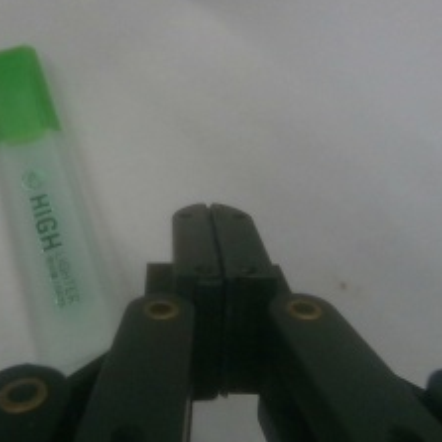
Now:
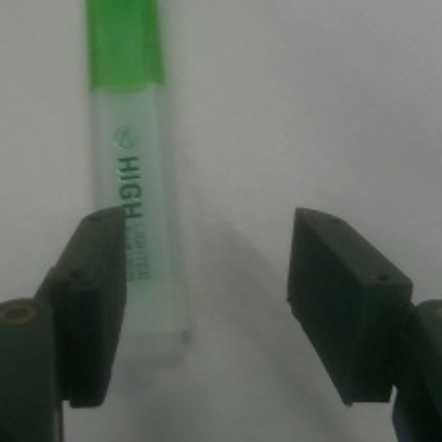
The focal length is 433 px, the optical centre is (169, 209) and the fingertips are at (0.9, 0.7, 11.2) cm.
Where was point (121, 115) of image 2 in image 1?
[25, 162]
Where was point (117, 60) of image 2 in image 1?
[13, 115]
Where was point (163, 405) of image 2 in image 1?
out of view
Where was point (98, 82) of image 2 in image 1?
out of view
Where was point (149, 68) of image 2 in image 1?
[45, 119]
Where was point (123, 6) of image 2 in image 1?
[16, 70]
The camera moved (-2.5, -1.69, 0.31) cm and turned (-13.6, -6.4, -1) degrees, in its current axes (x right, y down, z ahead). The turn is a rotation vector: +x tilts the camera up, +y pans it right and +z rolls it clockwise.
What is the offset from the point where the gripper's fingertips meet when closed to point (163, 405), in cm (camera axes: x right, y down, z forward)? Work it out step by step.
Same point in image 1: out of view, so can't triangulate
Depth ≈ 13.3 cm
Right of the camera = (x − centre x) × depth / focal length = (163 − 169) × 13.3 / 433 = -0.2 cm
Down from the camera = (y − centre y) × depth / focal length = (405 − 209) × 13.3 / 433 = 6.0 cm
Offset = (right, down, depth) − fingertips = (-0.2, 6.0, 13.3) − (0.9, 0.7, 11.2) = (-1.1, 5.3, 2.1) cm
Between the fingers? no
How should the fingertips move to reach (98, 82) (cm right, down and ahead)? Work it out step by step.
Same point in image 1: out of view, so can't triangulate
Depth ≈ 14.0 cm
Right of the camera = (x − centre x) × depth / focal length = (98 − 169) × 14.0 / 433 = -2.3 cm
Down from the camera = (y − centre y) × depth / focal length = (82 − 209) × 14.0 / 433 = -4.1 cm
Offset = (right, down, depth) − fingertips = (-2.3, -4.1, 14.0) − (0.9, 0.7, 11.2) = (-3.2, -4.8, 2.8) cm
Between the fingers? no
